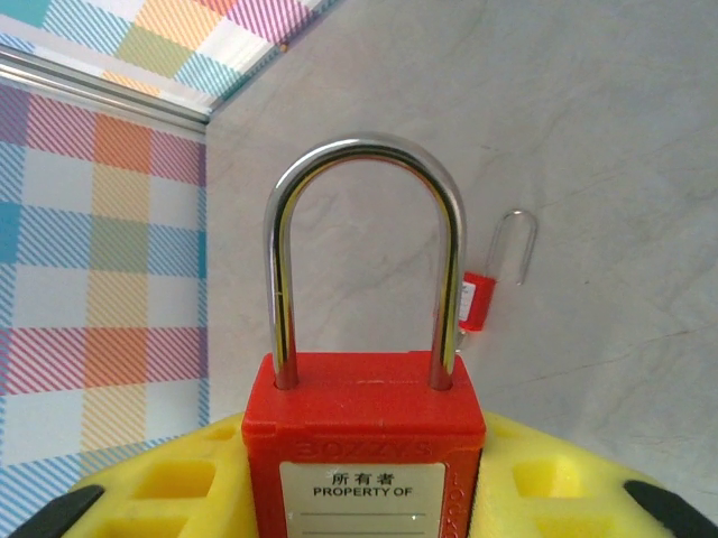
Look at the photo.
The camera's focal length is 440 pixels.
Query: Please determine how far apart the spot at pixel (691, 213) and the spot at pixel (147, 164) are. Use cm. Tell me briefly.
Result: Looks like 75.6cm.
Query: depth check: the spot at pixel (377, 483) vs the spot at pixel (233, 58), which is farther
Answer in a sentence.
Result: That's the spot at pixel (233, 58).
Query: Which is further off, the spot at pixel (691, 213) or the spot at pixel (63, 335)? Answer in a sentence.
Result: That's the spot at pixel (63, 335).
